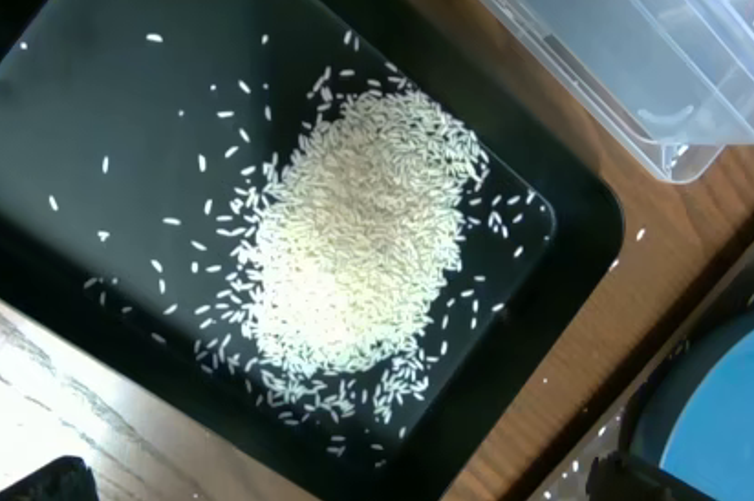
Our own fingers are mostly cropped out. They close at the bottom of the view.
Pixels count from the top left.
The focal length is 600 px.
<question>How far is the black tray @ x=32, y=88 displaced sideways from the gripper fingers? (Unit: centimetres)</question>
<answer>left: 12.7 cm</answer>
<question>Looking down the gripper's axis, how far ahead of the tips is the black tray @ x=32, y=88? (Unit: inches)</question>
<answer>7.2 in</answer>
